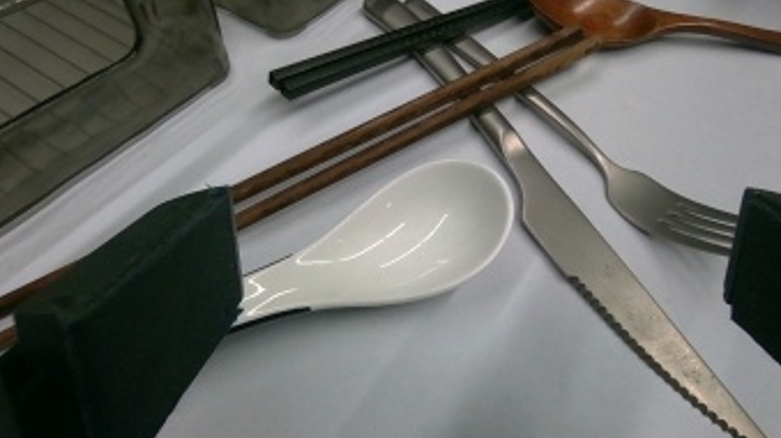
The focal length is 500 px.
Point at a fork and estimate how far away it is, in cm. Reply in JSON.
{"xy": [662, 213], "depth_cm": 17.8}
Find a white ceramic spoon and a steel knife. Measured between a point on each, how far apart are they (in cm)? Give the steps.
White ceramic spoon: pixel (411, 245), depth ≈ 15.3 cm
Steel knife: pixel (572, 243), depth ≈ 16.8 cm
Difference in the image plane ≈ 5.3 cm
Depth difference = 16.8 − 15.3 = 1.5 cm
Total distance = √(difference in the image plane² + depth difference²) = √(5.3² + 1.5²) = 5.5 cm
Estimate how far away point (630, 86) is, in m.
0.226
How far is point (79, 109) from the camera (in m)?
0.159
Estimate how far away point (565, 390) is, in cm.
14.1
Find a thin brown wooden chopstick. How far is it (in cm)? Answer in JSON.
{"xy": [452, 104], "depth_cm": 19.9}
